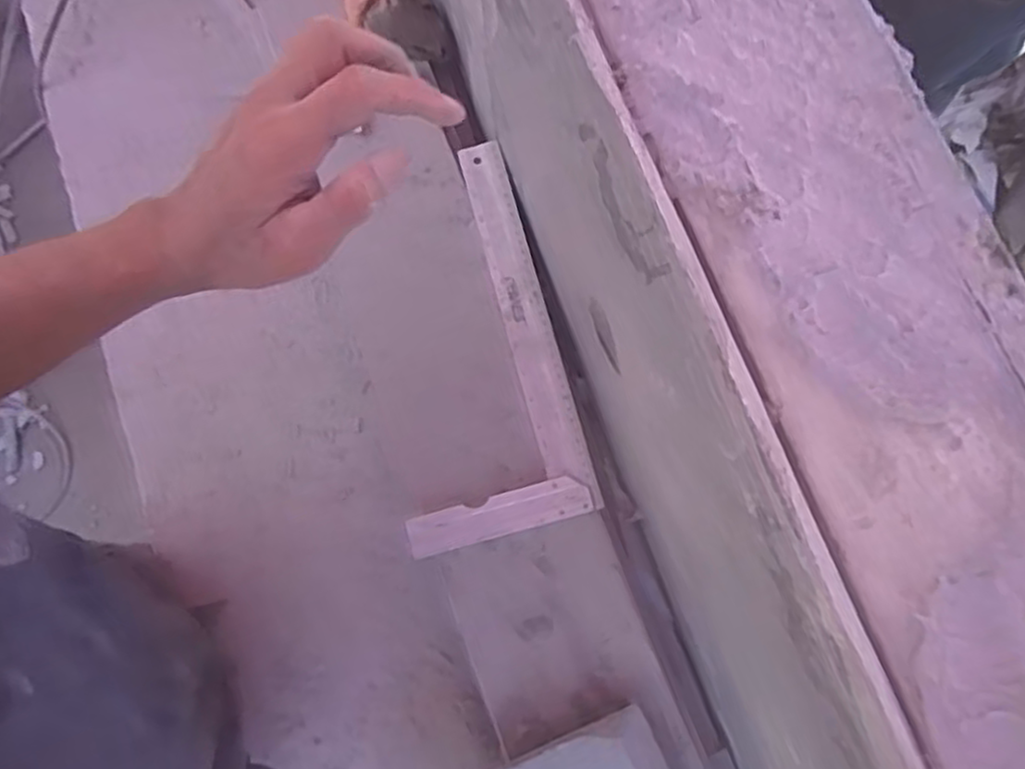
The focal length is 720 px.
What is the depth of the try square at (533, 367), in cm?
63.4
